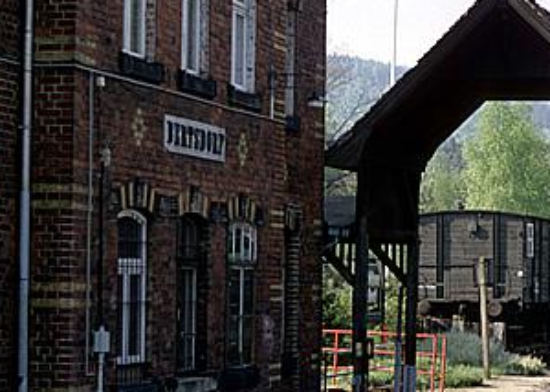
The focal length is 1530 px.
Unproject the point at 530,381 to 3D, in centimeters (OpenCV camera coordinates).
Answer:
(568, 414, 3372)

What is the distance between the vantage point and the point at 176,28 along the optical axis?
1677 cm

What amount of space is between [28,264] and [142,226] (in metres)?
1.90

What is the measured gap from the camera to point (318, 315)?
2296 centimetres

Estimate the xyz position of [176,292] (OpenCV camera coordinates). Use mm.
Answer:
(-1057, 1041, 16634)

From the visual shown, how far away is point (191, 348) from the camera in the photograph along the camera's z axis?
56.5 ft

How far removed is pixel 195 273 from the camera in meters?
17.3

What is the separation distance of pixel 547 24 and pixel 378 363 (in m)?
16.6

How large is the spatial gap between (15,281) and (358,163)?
9815 millimetres

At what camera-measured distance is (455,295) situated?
144ft

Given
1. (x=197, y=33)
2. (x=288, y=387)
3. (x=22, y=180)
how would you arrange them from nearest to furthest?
(x=22, y=180)
(x=197, y=33)
(x=288, y=387)

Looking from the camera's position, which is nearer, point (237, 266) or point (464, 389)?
point (237, 266)

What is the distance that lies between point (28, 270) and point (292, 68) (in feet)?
28.3

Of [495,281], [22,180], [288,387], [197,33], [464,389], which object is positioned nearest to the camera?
[22,180]

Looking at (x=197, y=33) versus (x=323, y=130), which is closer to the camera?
(x=197, y=33)

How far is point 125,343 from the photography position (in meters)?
15.6

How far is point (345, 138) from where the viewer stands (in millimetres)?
23349

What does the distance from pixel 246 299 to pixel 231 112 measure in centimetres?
233

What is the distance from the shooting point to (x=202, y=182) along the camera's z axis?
1713 centimetres

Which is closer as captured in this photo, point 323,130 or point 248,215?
point 248,215

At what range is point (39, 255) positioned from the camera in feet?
47.5

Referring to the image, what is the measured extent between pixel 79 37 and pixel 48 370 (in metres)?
3.14

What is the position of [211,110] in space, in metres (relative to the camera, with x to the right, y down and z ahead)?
(-0.72, -0.97, 17.52)
